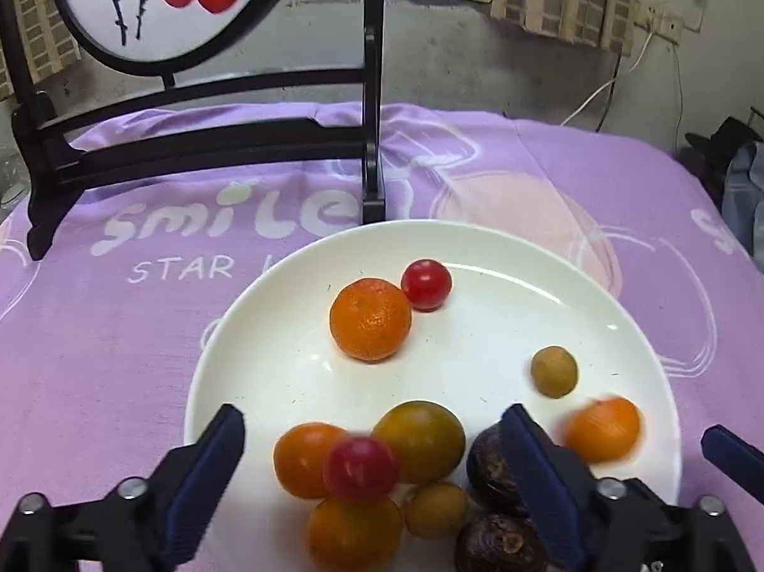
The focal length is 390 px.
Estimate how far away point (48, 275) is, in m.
0.26
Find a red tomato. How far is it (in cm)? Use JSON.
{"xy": [361, 468], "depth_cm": 13.0}
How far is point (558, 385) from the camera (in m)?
0.19
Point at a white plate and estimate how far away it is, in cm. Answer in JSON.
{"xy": [273, 360], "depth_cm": 20.9}
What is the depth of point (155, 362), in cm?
21.3
